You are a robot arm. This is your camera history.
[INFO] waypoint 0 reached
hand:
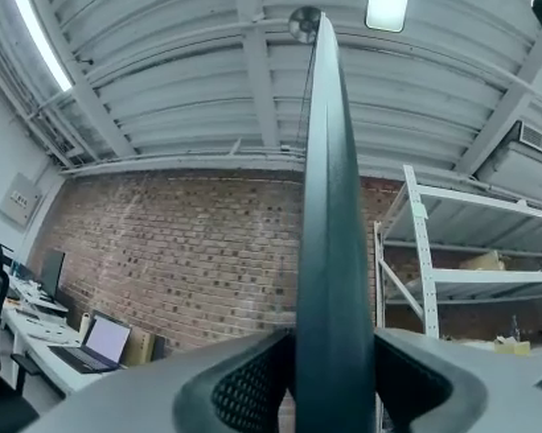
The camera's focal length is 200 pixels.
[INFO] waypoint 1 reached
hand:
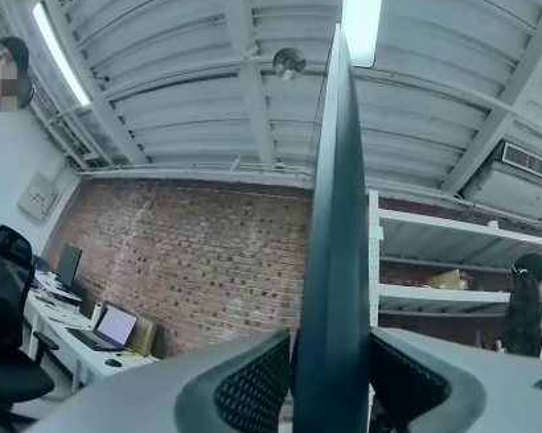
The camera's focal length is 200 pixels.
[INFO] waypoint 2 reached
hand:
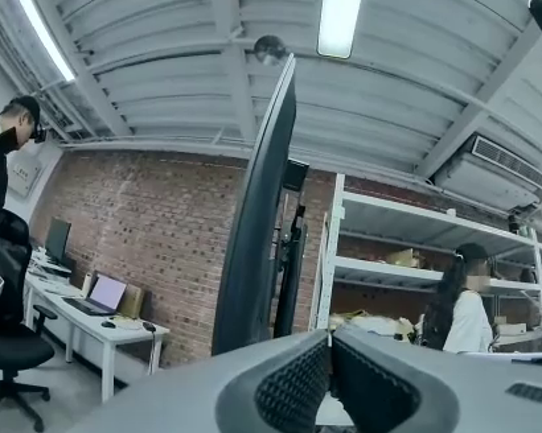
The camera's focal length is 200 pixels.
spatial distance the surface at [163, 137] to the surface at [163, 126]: 0.28 meters
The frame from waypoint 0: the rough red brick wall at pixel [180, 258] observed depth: 1.60 meters
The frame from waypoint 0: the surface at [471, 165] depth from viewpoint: 1.31 meters
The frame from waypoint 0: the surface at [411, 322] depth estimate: 0.95 meters
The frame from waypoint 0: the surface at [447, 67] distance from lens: 0.93 meters
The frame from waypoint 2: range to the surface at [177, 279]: 1.78 meters
